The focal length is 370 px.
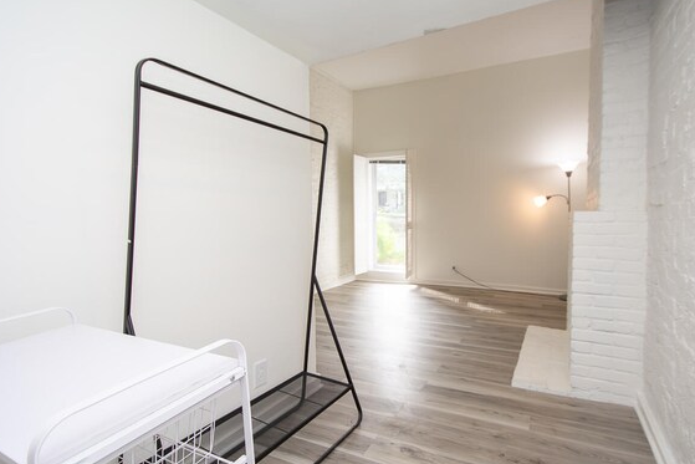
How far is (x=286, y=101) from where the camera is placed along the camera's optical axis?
2177mm

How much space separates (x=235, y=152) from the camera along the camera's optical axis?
1855 millimetres

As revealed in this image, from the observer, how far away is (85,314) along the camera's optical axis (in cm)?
131

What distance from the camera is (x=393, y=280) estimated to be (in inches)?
225

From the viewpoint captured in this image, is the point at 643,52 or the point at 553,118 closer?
the point at 643,52

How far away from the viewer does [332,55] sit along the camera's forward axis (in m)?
2.20

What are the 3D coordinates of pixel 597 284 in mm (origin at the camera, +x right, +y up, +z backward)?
(1481, -310, -2120)

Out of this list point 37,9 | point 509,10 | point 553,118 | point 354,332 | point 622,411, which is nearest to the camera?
point 37,9

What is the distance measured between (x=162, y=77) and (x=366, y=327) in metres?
2.75

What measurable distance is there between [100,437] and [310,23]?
1.82 m

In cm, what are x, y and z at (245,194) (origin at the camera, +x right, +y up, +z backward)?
(-53, 19, -192)

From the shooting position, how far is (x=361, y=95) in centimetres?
590

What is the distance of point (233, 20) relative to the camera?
181 cm

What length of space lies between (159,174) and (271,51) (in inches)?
39.1

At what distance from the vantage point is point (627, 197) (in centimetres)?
206

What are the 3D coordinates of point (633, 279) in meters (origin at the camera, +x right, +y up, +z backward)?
(1.62, -0.27, -2.02)

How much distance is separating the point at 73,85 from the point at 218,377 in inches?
43.1

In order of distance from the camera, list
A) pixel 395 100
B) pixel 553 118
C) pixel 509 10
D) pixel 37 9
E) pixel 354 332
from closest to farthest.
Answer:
pixel 37 9 < pixel 509 10 < pixel 354 332 < pixel 553 118 < pixel 395 100

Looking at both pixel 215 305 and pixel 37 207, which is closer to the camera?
pixel 37 207

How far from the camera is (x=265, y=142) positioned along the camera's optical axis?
203cm

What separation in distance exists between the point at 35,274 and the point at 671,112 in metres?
2.54

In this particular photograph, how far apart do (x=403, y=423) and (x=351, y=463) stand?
0.41 m

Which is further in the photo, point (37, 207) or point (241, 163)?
point (241, 163)
